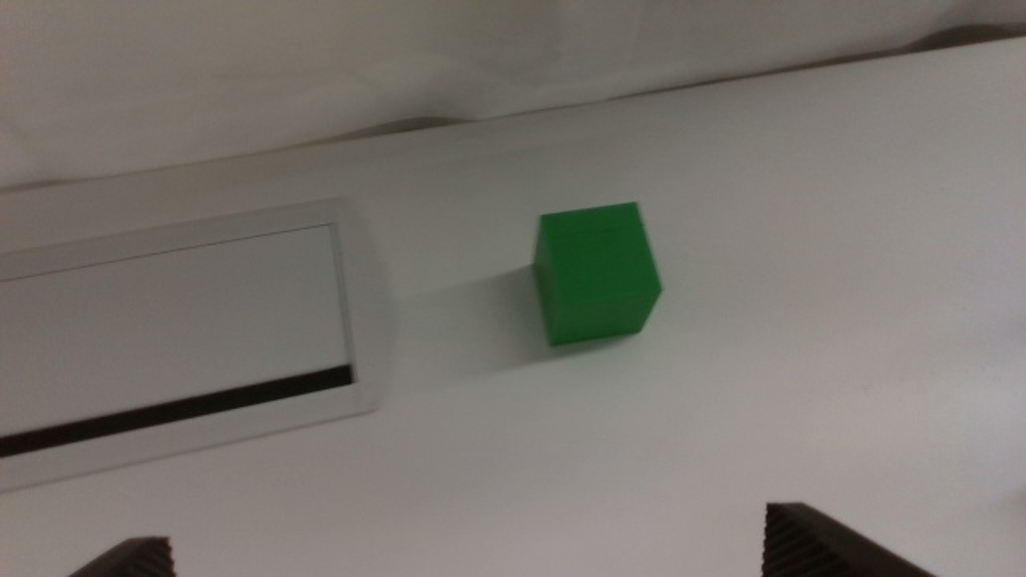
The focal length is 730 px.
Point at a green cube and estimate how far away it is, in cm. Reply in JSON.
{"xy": [600, 287], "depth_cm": 33.8}
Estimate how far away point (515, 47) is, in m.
0.37
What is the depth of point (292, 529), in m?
0.34
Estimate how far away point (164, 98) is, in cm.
35.5
